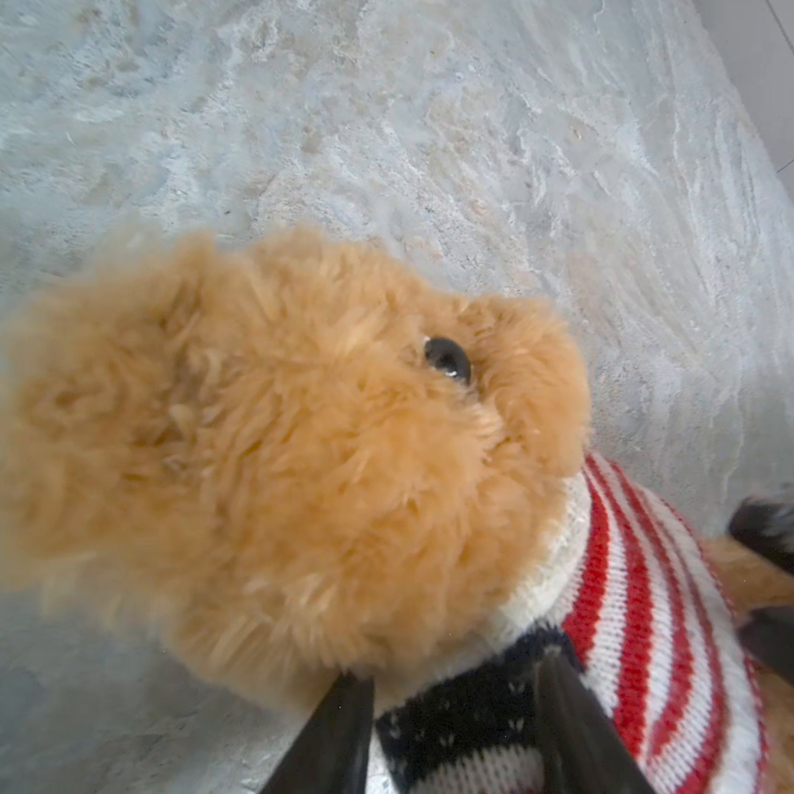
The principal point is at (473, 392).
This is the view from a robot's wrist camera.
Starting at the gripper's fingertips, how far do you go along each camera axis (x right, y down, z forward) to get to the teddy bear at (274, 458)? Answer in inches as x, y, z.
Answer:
[-1.2, -1.8, -0.6]
